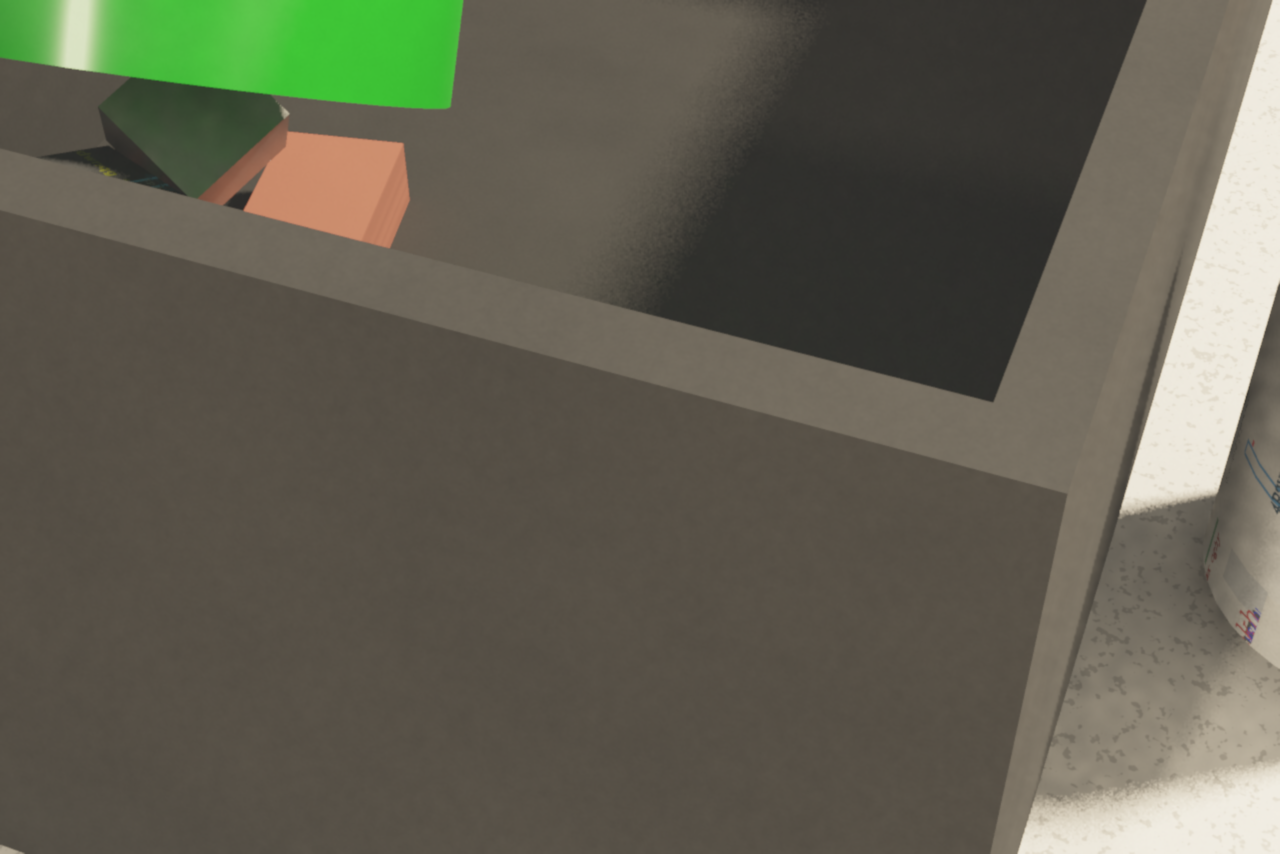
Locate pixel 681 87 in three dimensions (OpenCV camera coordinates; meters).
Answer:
(0.012, -0.096, 0.556)

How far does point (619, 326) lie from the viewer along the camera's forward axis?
0.764 feet

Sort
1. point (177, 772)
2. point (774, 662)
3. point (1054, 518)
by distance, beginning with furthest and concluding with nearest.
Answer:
1. point (177, 772)
2. point (774, 662)
3. point (1054, 518)

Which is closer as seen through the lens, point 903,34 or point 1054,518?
point 1054,518

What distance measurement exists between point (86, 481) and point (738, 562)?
0.10 meters

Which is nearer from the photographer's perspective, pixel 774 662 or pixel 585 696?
pixel 774 662

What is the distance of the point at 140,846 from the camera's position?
359 millimetres

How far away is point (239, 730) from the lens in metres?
0.32

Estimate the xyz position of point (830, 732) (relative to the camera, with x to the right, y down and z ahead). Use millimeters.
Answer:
(25, 40, 258)

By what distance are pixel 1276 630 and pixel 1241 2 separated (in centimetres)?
13.4

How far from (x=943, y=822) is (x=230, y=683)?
11.5 cm

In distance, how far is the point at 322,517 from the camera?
0.27 m

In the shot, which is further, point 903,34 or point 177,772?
point 903,34

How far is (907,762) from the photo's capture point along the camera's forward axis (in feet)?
0.84

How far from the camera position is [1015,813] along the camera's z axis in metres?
0.31

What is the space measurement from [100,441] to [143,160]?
19.8 cm

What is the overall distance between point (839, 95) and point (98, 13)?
261 millimetres

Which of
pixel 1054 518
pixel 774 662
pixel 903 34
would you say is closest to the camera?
pixel 1054 518

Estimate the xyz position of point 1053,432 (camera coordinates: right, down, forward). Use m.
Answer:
(0.046, 0.001, 0.220)

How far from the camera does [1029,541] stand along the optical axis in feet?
0.72

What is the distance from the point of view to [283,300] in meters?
0.24

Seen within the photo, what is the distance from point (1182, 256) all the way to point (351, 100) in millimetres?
165

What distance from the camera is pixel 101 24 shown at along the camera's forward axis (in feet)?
1.12
